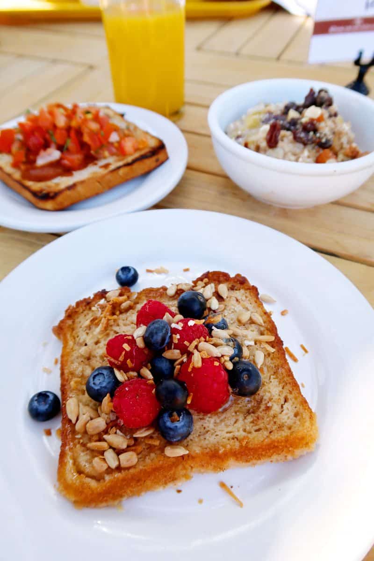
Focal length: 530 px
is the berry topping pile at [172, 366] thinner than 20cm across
yes
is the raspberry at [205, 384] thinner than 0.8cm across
no
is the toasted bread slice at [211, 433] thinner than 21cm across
yes
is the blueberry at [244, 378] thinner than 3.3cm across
yes
